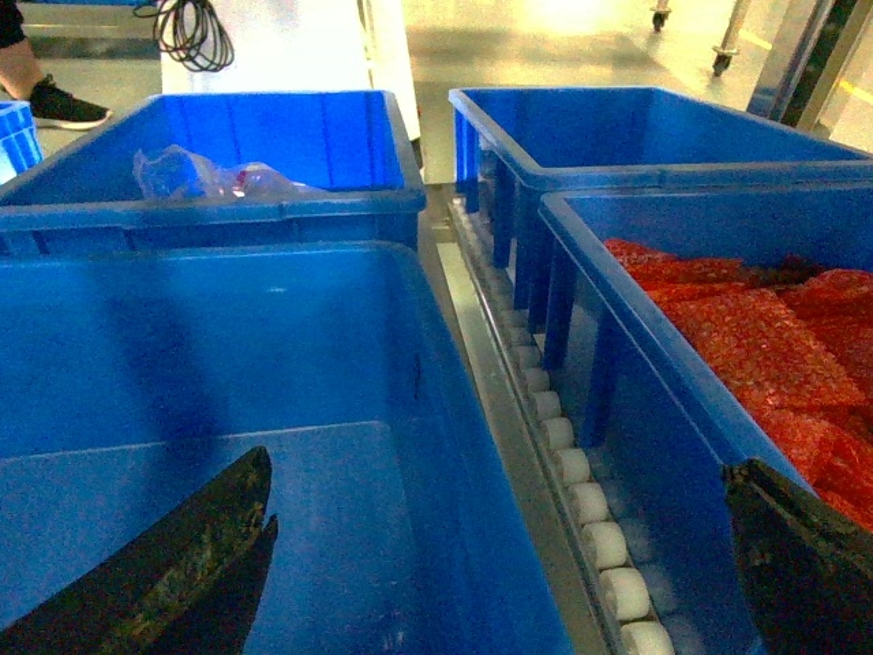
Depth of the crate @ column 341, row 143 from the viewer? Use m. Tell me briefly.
It's 0.869m away.
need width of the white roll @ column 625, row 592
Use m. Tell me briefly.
Roughly 0.026m.
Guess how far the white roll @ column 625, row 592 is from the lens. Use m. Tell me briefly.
Close to 0.350m.
